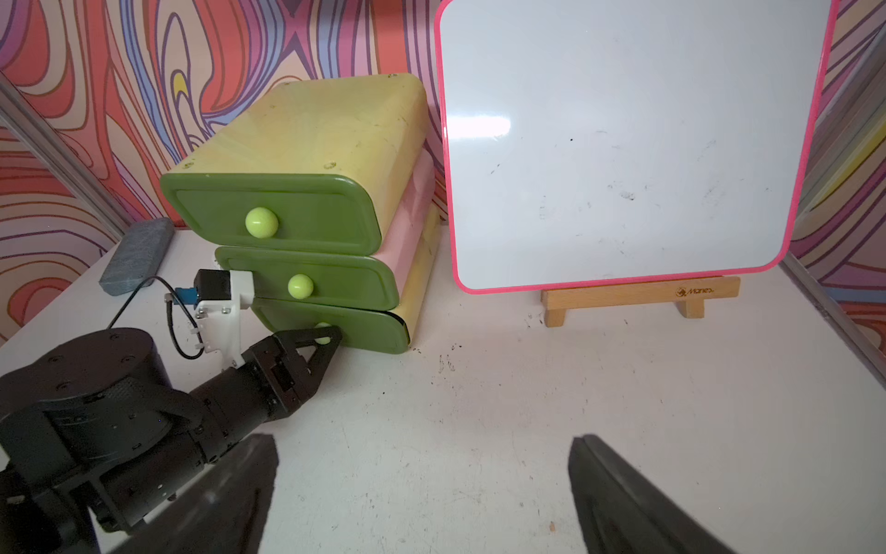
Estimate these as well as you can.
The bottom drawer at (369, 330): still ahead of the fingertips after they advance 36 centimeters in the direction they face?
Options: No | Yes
No
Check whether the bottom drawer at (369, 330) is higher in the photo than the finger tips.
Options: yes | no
yes
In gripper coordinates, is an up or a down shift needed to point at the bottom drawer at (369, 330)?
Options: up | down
down
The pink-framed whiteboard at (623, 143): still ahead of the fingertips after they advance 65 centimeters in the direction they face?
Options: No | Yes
No
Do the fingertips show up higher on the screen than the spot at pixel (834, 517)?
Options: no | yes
yes
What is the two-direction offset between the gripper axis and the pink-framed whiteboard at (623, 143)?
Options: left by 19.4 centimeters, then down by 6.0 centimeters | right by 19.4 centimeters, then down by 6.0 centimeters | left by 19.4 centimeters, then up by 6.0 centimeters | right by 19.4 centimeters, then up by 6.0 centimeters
right by 19.4 centimeters, then up by 6.0 centimeters
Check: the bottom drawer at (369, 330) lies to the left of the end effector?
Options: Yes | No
Yes
